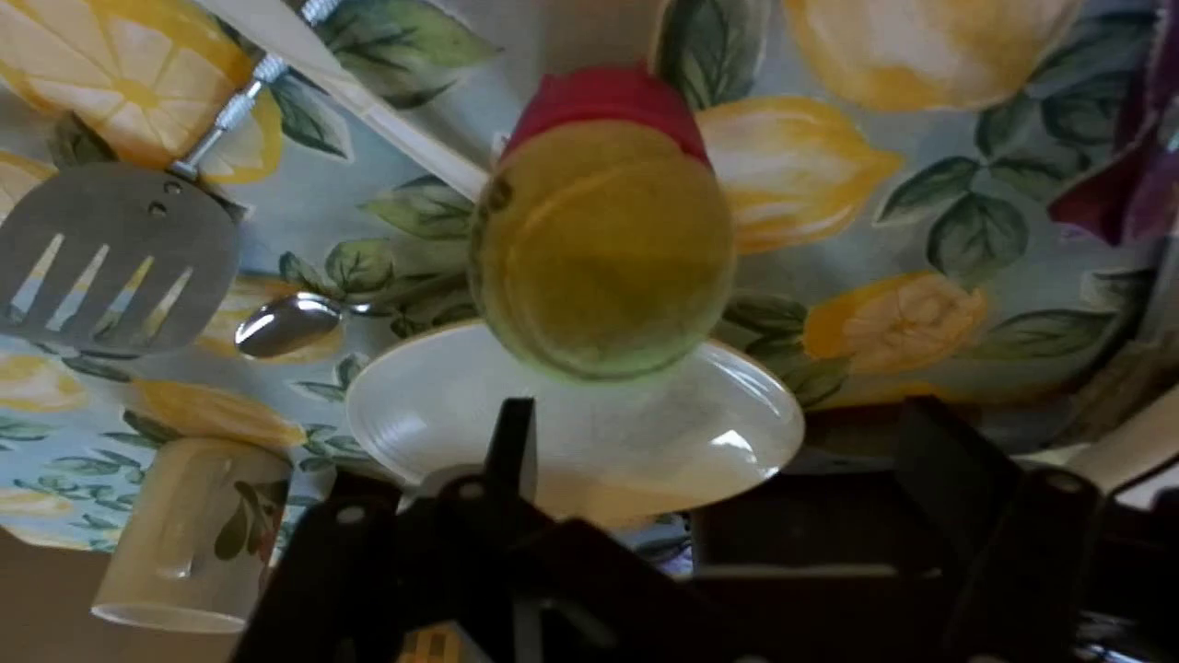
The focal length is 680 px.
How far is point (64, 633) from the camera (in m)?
1.02
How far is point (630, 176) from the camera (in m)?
0.13
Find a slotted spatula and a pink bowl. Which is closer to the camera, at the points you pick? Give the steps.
Slotted spatula: pixel (121, 262), depth ~ 23.5 cm
Pink bowl: pixel (611, 99), depth ~ 15.5 cm
Depths: 15.5 < 23.5
Closer to the camera: pink bowl
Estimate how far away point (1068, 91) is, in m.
0.19
